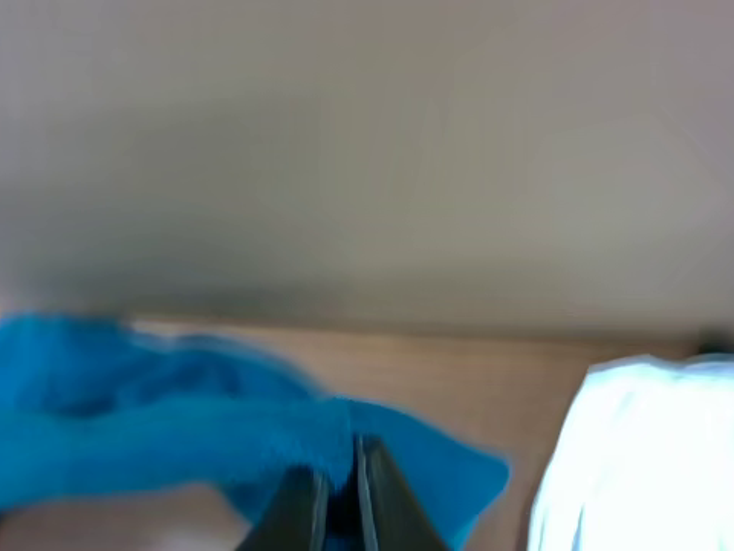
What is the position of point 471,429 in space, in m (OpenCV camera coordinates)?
(0.097, 0.143, 0.466)

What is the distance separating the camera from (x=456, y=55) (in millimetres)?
211

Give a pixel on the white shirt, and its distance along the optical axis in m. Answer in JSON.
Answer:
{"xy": [695, 444], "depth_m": 0.416}

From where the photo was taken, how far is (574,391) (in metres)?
0.474

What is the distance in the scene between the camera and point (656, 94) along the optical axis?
21.7 centimetres

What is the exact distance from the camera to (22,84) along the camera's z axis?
9.87 inches

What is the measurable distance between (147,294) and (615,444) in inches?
17.30

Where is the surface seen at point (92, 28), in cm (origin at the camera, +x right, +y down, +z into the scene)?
(-12.4, -11.1, 21.7)

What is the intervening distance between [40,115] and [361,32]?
0.191 meters

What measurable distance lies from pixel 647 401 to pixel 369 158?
0.348 metres

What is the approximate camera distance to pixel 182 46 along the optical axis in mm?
221

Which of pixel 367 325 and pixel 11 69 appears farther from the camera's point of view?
pixel 367 325

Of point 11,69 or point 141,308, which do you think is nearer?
point 11,69

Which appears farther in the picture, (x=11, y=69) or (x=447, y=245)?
(x=447, y=245)

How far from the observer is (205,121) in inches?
10.23

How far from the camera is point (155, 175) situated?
1.004ft

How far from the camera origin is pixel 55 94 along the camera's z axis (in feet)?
0.833

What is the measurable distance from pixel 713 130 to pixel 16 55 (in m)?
0.333

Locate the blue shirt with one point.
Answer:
[142, 429]
